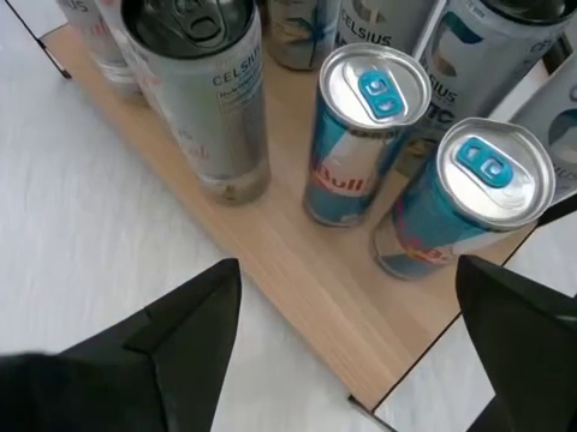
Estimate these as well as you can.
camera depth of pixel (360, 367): 25.9 cm.
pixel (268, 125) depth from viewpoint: 32.2 cm.
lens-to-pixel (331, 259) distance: 28.4 cm.
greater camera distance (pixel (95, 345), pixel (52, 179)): Pixel (52, 179).
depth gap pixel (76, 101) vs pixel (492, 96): 17.2 cm.
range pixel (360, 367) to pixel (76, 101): 35.1 cm.
